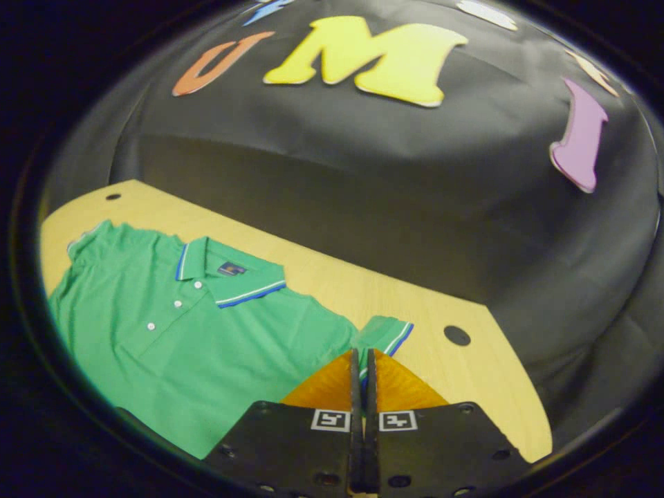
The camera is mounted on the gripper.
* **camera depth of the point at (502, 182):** 0.264 meters.
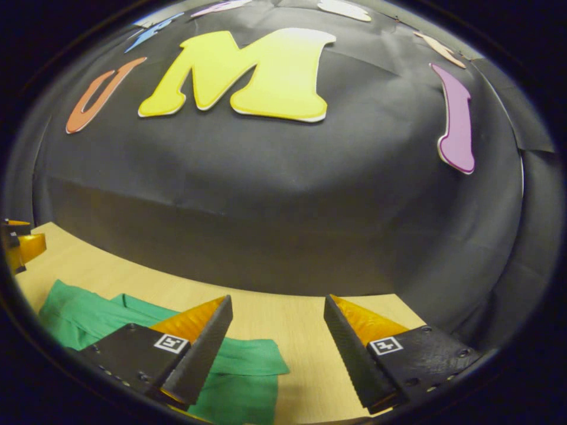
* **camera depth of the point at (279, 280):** 0.322 meters.
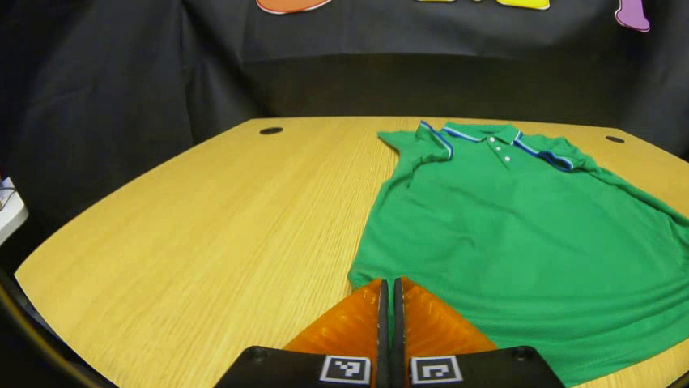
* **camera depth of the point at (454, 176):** 0.301 meters.
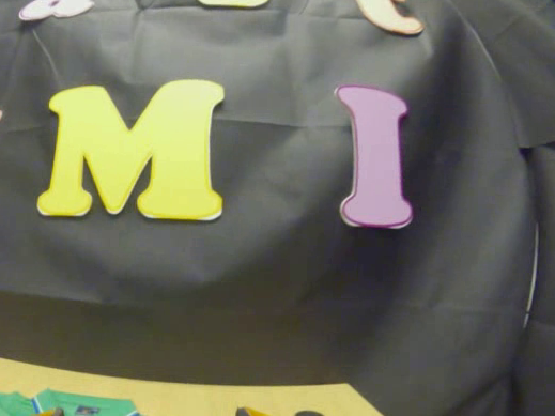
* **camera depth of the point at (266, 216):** 0.596 meters.
